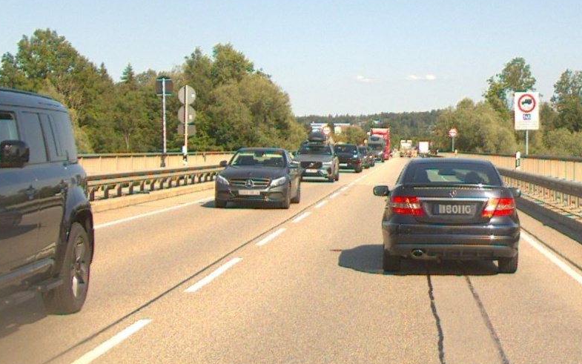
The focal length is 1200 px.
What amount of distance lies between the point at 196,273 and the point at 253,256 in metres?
1.99

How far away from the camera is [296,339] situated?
381 inches

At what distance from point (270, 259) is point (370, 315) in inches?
208

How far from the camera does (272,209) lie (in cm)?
2885

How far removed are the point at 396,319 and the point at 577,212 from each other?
14.9 metres

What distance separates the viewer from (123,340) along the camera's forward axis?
9658 millimetres

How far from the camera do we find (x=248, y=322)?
1056cm

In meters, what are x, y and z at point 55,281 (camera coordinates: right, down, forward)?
(-2.00, 0.81, 10.65)

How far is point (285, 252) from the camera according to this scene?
17.3 metres

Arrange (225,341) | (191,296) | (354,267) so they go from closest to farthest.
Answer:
(225,341) → (191,296) → (354,267)

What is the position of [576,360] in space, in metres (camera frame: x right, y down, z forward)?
(2.07, 1.24, 8.56)

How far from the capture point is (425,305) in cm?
1158

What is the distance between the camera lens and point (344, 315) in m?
10.9

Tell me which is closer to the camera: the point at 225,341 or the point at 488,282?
the point at 225,341

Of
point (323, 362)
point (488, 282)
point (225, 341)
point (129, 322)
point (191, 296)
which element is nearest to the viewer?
point (323, 362)

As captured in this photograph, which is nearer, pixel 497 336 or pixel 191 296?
pixel 497 336

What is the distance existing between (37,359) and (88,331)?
1.31 meters

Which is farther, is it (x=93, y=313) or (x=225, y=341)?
(x=93, y=313)

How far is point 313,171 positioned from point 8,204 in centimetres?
4279

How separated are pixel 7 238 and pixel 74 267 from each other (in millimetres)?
1917

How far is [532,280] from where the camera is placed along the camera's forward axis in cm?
1373

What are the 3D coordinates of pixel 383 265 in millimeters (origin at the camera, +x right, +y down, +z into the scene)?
(1198, 1030, 15533)

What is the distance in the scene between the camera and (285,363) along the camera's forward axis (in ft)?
28.1
